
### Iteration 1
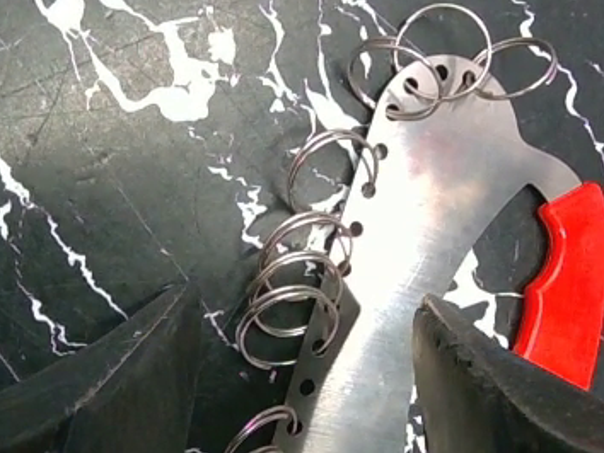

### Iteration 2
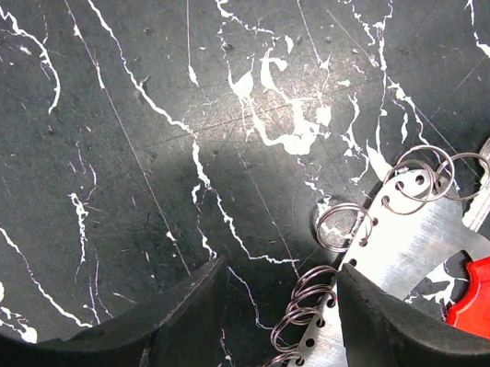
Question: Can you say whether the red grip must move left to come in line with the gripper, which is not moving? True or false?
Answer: true

